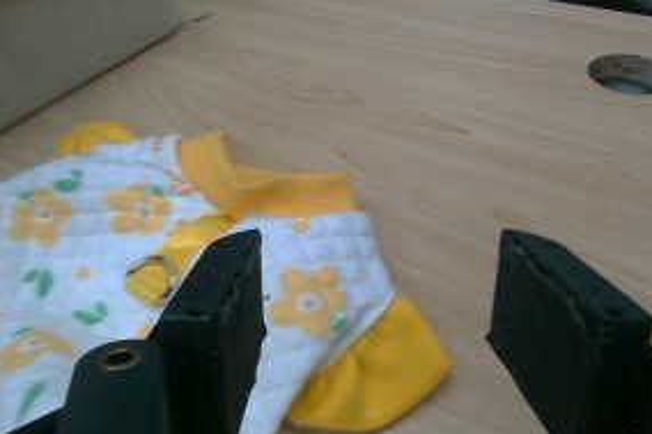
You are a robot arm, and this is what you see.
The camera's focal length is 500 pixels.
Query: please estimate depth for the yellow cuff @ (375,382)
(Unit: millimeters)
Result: Estimated at 179 millimeters.
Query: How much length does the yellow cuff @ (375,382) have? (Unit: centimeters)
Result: It's 5.3 centimeters long.
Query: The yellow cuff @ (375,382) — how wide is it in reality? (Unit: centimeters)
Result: Maybe 2.9 centimeters.
